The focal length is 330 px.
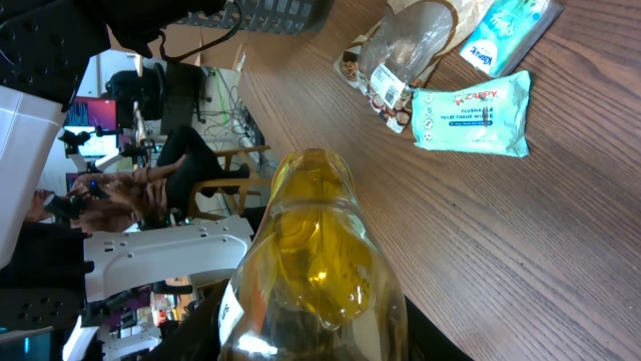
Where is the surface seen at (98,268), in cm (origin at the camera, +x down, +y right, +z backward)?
(9.7, -23.9, -35.1)

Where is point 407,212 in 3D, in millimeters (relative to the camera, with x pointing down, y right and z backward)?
(45, 122, -442)

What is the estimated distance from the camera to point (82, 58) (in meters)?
0.225

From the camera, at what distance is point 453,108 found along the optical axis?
351 mm

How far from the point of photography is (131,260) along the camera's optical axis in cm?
37.4

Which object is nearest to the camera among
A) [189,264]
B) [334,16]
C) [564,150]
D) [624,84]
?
[624,84]

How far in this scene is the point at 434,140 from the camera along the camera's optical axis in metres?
0.379

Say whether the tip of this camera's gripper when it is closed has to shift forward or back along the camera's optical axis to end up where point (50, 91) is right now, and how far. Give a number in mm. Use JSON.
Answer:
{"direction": "forward", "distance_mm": 135}

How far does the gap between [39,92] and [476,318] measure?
0.456 m

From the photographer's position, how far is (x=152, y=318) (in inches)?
88.39

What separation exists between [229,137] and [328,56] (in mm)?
3084

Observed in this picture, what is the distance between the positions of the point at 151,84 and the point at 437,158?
15.257 ft

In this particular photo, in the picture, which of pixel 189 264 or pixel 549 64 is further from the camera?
pixel 189 264

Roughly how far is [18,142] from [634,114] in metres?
0.473

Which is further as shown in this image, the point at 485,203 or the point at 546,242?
the point at 485,203

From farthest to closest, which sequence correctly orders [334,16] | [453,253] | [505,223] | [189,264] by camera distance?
[334,16] > [189,264] > [453,253] > [505,223]

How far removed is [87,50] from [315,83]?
0.427m

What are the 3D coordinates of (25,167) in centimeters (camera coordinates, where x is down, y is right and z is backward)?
(-0.9, -23.2, -25.5)

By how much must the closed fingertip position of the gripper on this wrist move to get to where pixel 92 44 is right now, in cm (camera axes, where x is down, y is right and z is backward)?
(-12.8, -15.6, -12.8)

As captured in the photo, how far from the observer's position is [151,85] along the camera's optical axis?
166.58 inches

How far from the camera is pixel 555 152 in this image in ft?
0.970

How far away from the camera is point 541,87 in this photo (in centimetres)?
30.3

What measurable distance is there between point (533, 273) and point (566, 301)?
0.108ft

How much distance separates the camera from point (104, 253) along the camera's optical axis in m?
0.358

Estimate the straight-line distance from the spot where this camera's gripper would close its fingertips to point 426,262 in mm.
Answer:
360

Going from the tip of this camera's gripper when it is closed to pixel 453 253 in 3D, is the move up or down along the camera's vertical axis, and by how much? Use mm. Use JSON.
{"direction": "down", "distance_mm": 53}

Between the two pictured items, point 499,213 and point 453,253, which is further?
point 453,253
